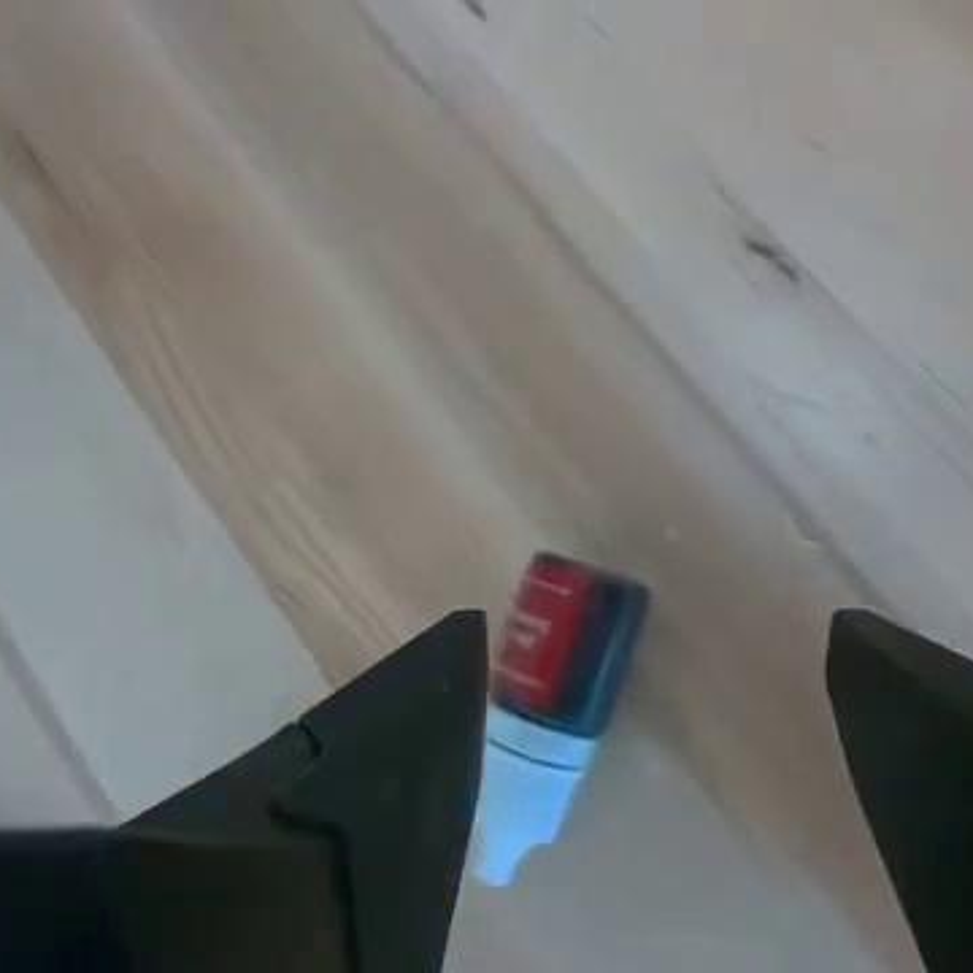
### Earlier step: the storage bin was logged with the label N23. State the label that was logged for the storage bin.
The storage bin was logged with the label N23.

### Give me the range from the camera to the single red bottle near 555,666.
Around 125 millimeters.

### For the single red bottle near 555,666, what's the left/right correction for the gripper?
My estimate is 13 millimeters to the left.

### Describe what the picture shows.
A small bottle-like object with a red and dark body and a white tapered cap lies on a pale wooden plank surface between two black gripper fingers.

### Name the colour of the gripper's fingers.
Black

